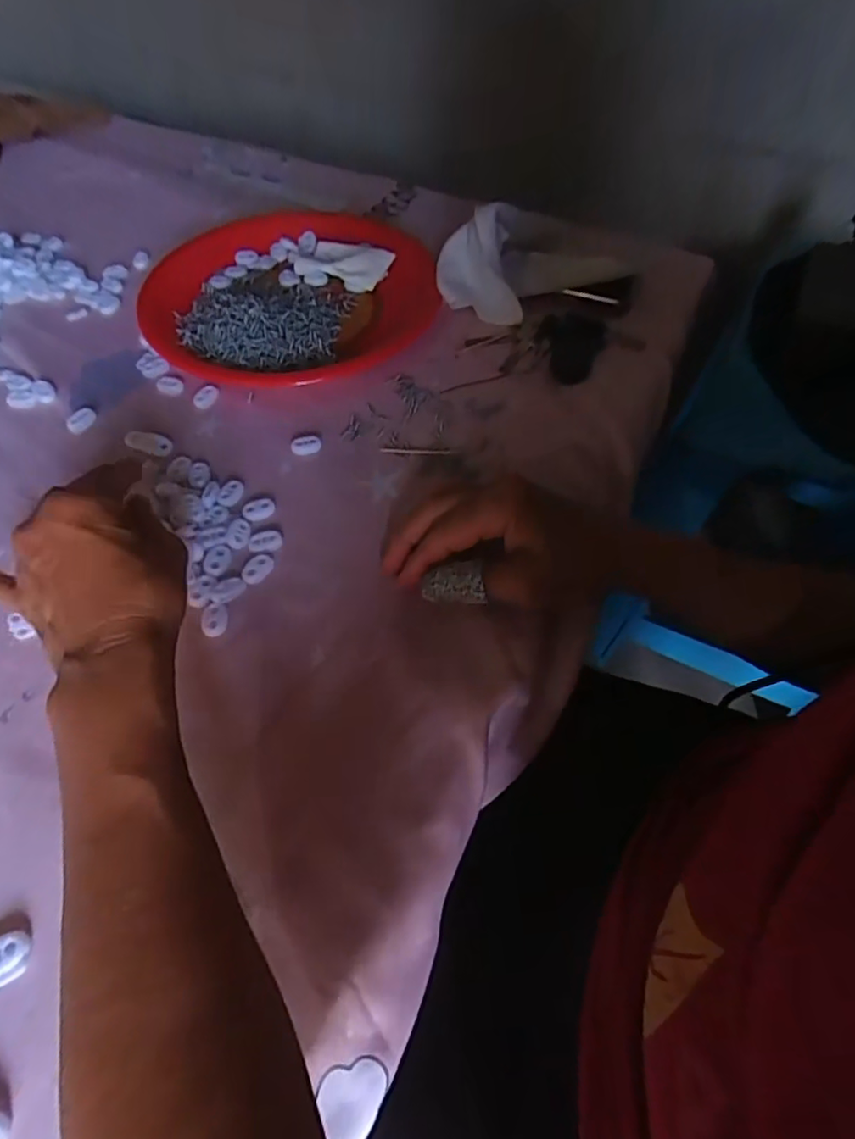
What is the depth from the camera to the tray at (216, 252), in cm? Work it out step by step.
Edge pixels: (136, 322), (435, 268)
True size across the line of sight: about 27.5 cm
Apparent size = sqrt((435 - 136)^2 + (322 - 268)^2) = 304 px
Focal length: about 590 px
Depth = focal length * true size / apparent size = 590 * 27.5 / 304 = 53.4 cm
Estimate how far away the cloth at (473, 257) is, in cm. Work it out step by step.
Edge pixels: (479, 207), (500, 326)
True size across the line of sight: about 10.4 cm
Apparent size = sqrt((500 - 479)^2 + (326 - 207)^2) = 121 px
Depth = focal length * true size / apparent size = 590 * 10.4 / 121 = 50.7 cm
